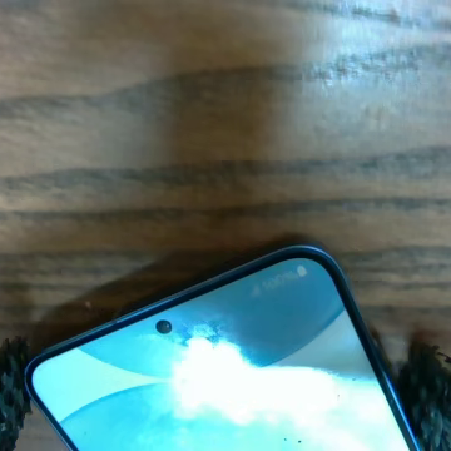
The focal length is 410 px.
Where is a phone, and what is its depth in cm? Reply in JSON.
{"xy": [239, 367], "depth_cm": 9.0}
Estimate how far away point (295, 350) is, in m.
0.088
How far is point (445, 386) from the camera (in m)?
0.085
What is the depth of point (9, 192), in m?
0.087
